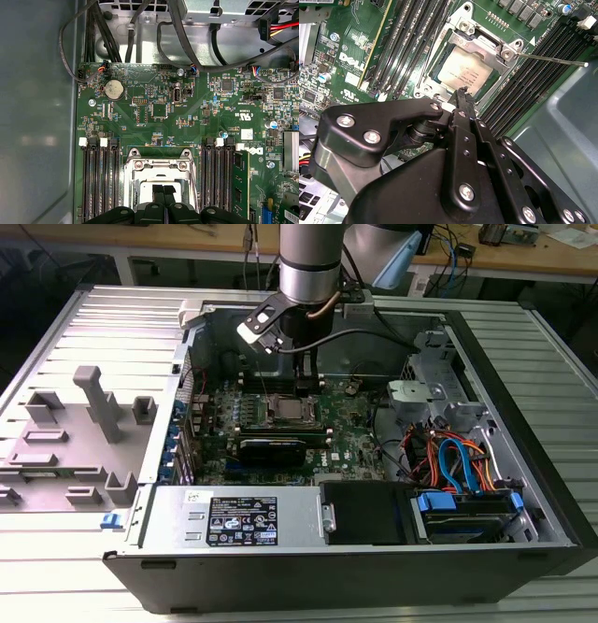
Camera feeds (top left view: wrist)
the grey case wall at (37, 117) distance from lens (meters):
0.13
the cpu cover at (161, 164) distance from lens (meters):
0.19
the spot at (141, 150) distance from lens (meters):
0.20
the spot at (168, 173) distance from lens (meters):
0.19
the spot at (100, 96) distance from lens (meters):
0.20
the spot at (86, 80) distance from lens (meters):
0.18
